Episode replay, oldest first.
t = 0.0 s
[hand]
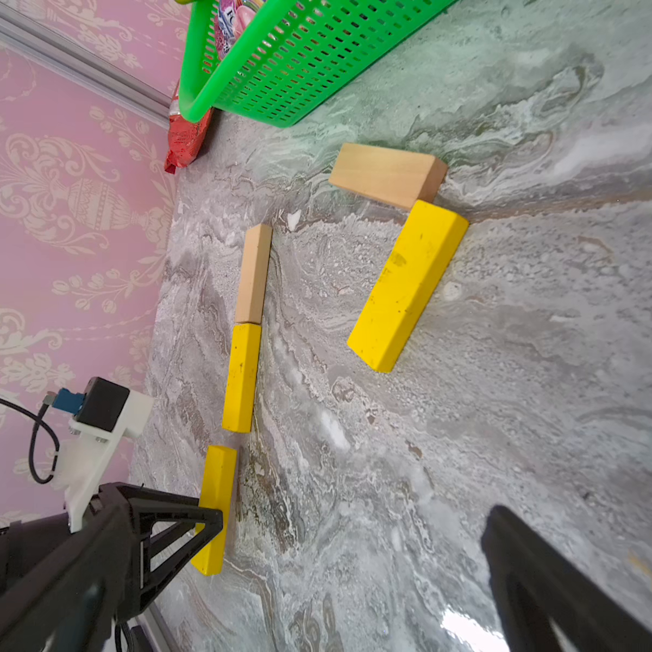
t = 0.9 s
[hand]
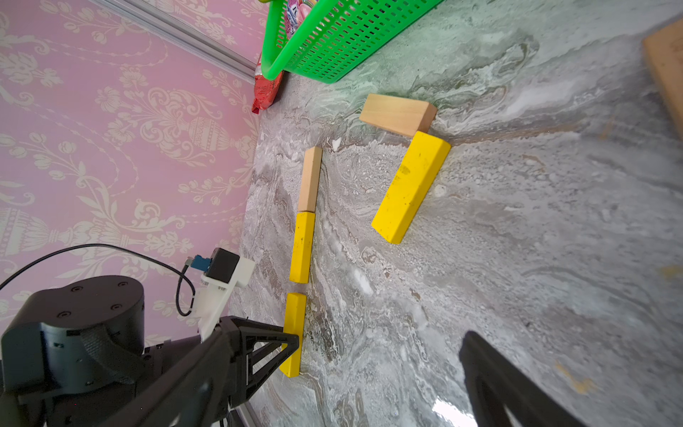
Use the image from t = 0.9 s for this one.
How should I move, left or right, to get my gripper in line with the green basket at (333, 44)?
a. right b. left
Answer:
b. left
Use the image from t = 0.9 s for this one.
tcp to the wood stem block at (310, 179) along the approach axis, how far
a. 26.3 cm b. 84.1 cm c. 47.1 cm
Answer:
a. 26.3 cm
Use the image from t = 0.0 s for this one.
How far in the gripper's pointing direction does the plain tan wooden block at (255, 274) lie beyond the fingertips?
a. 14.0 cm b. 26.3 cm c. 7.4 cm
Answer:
b. 26.3 cm
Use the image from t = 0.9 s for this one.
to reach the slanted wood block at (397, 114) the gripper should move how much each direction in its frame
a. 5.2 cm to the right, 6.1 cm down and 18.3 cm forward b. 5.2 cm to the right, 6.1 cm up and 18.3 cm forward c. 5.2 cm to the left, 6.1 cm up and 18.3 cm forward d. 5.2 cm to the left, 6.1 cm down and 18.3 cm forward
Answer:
b. 5.2 cm to the right, 6.1 cm up and 18.3 cm forward
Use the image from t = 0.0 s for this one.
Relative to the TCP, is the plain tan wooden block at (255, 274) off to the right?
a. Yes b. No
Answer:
b. No
